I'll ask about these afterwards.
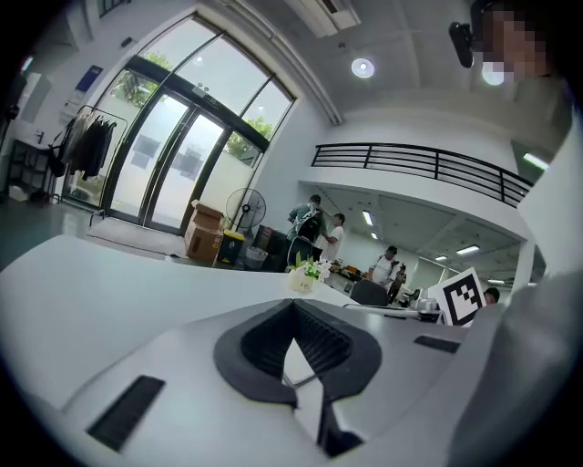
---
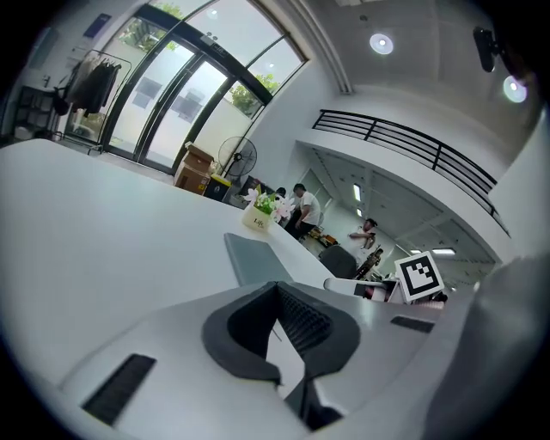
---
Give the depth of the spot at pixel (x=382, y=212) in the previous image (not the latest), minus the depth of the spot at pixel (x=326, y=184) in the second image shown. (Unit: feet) -4.7 ft
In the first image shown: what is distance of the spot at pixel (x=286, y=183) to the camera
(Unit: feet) approx. 11.1 ft
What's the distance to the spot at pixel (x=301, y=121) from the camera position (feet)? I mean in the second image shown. approx. 9.4 ft
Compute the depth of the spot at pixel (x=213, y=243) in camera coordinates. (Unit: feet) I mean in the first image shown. approx. 6.6 ft
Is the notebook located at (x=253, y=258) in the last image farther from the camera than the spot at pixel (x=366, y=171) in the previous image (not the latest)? no
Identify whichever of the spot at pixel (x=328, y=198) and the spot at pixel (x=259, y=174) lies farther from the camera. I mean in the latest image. the spot at pixel (x=328, y=198)
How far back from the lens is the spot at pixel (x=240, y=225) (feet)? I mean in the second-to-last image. approx. 8.7 ft
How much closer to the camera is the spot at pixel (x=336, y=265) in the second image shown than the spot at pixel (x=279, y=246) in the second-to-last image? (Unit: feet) 5.2 ft
